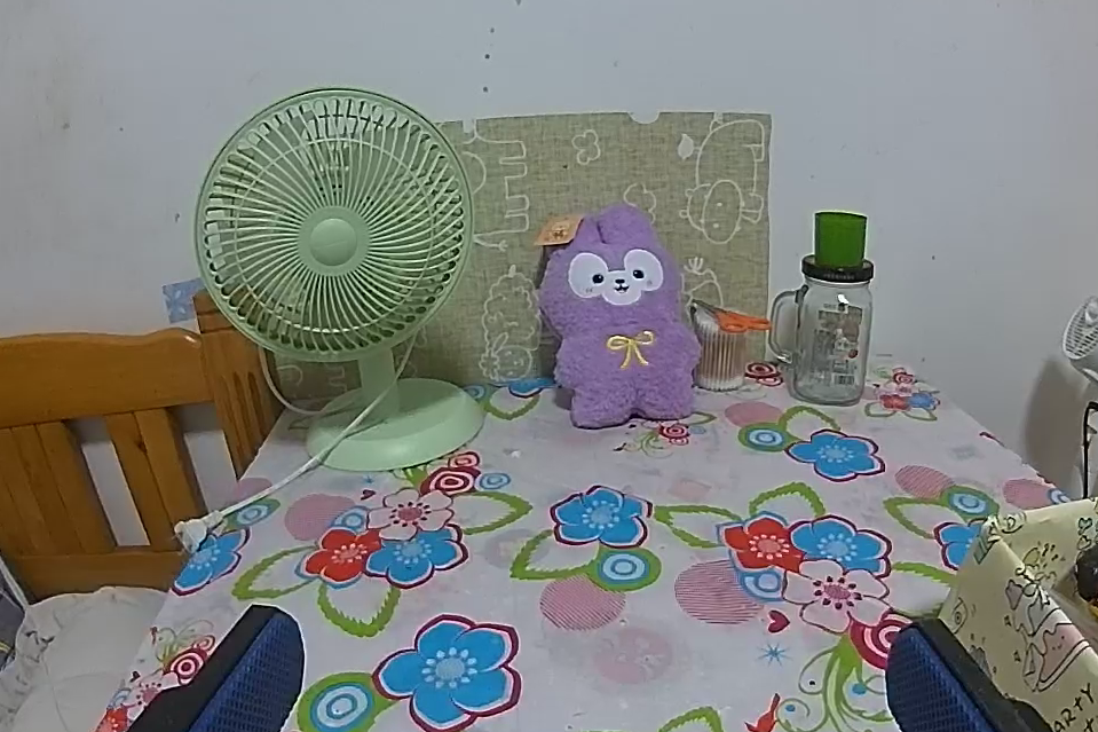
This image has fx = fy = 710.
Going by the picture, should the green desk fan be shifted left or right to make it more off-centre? left
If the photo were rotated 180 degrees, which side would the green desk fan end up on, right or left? right
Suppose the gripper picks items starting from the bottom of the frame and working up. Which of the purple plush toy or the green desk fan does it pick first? the purple plush toy
